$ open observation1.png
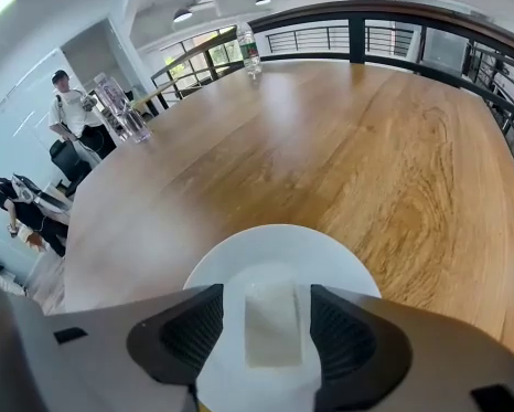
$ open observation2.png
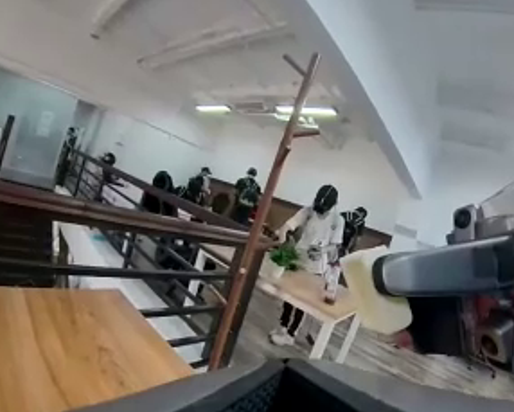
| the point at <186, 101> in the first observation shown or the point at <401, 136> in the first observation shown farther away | The point at <186, 101> in the first observation shown |
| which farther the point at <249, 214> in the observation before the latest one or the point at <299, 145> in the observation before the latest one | The point at <299, 145> in the observation before the latest one |
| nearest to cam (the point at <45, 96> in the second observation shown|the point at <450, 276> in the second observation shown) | The point at <450, 276> in the second observation shown |
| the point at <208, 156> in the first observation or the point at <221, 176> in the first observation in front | The point at <221, 176> in the first observation |
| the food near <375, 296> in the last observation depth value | 6.1 inches |
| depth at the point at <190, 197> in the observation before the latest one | 8.6 inches |
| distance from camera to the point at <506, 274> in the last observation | 5.2 inches |
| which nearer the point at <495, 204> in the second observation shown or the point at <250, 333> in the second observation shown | The point at <495, 204> in the second observation shown |
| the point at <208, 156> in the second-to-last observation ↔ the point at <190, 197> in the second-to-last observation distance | 3.4 inches |
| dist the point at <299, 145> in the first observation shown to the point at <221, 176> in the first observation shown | 4.5 inches |
